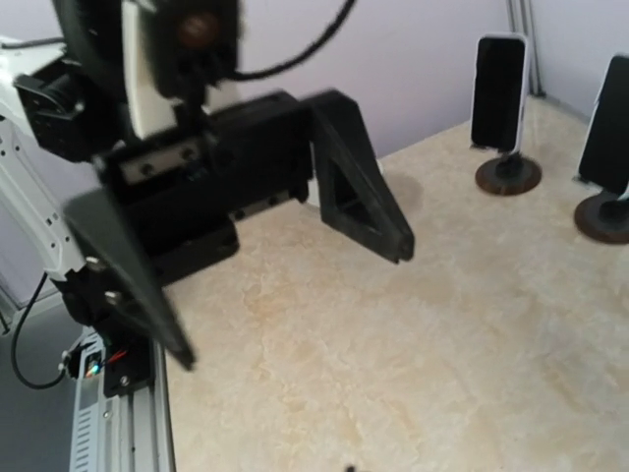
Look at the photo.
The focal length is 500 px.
In terms of distance from the camera, by what margin does the spot at x=184, y=211 exceed the spot at x=75, y=232? -> 4.7 cm farther.
how far away is the spot at x=331, y=342 from the camera in this shot -> Roughly 55.5 cm from the viewpoint.
How far does the spot at x=469, y=120 lie from the point of view of this shot? -> It's roughly 83.8 cm from the lens.
What is the Euclidean distance between the spot at x=230, y=290 and the spot at x=331, y=342? -> Straight line: 18.9 cm.
depth of the spot at x=230, y=290 -> About 68.2 cm from the camera.
Looking at this photo, is the spot at x=362, y=77 farther from the camera than the spot at x=370, y=172? Return a boolean. -> true
